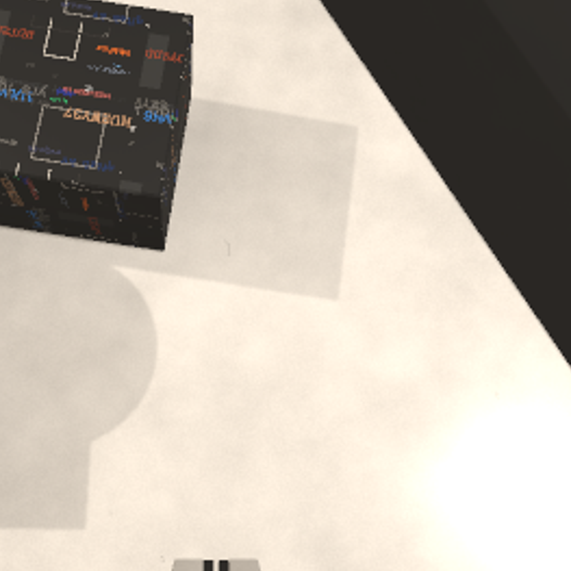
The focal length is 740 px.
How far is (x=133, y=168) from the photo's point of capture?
0.800ft

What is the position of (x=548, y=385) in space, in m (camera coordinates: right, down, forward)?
(0.101, 0.039, 0.299)

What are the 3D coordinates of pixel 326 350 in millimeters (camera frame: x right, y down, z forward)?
(15, 26, 291)

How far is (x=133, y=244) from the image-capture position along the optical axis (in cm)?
28.9

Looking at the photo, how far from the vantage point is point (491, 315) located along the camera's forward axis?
0.30 meters

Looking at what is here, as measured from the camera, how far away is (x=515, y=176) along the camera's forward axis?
72.9 cm

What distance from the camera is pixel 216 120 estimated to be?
313 mm

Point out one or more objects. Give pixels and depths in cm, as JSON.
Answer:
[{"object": "box", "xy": [55, 113], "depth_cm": 24.6}]

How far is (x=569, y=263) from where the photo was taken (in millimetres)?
720

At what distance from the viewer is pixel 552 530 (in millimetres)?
283

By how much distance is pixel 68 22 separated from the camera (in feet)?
0.84
